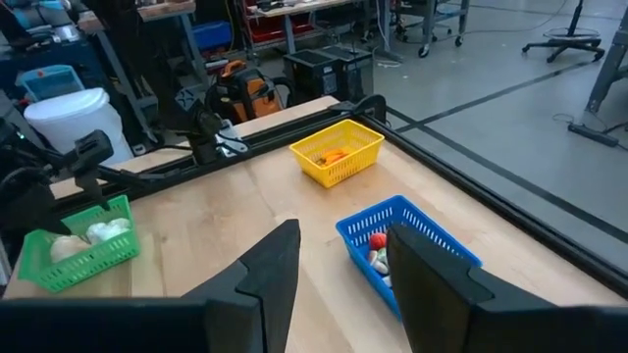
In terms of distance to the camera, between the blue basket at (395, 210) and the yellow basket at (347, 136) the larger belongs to the yellow basket.
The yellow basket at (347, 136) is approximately 15.9 cm in width.
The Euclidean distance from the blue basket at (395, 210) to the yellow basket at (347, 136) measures 25.7 cm.
